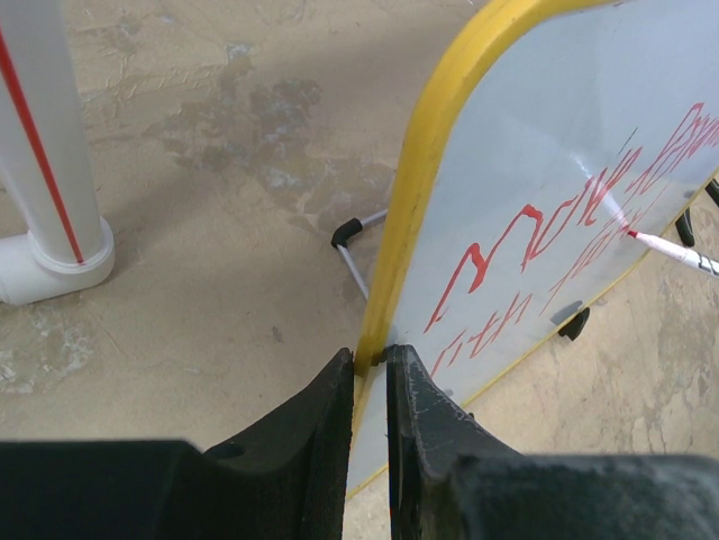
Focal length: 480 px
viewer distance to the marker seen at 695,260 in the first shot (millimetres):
263
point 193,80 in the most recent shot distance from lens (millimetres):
334
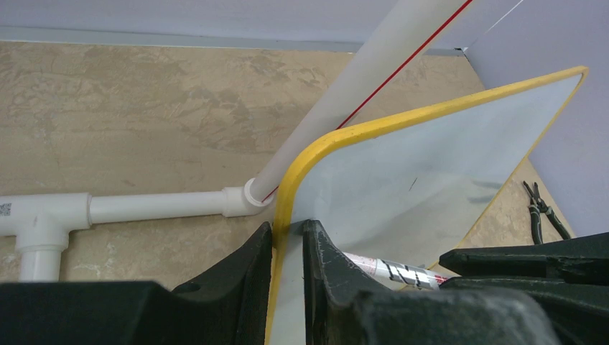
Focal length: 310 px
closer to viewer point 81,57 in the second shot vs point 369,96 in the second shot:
point 369,96 in the second shot
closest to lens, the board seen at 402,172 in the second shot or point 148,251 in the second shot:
board seen at 402,172 in the second shot
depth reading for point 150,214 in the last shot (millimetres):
305
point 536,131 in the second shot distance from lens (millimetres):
309
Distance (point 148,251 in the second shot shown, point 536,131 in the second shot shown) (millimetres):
409
